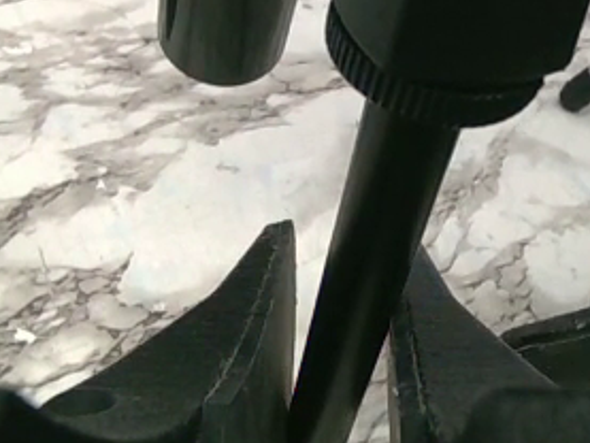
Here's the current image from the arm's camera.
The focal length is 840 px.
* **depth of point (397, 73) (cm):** 7.1
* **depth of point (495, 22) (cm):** 6.8
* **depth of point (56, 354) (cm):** 35.6
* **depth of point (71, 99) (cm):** 44.7
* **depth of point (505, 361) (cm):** 8.8
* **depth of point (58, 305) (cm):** 37.0
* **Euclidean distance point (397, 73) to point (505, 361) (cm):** 3.5
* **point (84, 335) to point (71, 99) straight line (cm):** 14.3
